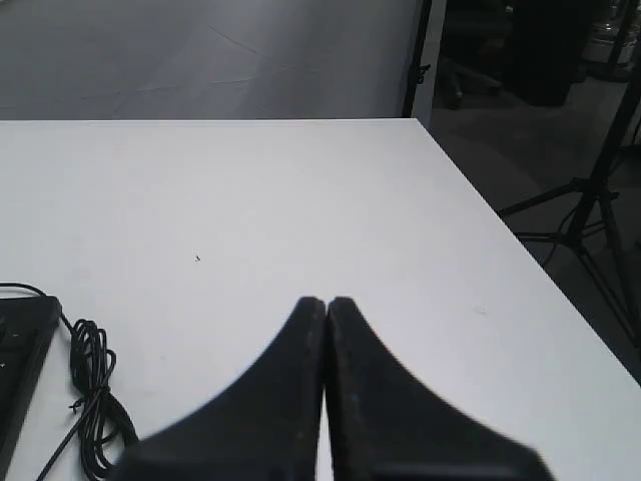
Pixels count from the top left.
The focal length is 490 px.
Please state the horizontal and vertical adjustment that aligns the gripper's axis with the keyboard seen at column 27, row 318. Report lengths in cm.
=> left: 20.0 cm / down: 10.9 cm
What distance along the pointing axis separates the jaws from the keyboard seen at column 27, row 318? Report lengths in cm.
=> ~19.9 cm
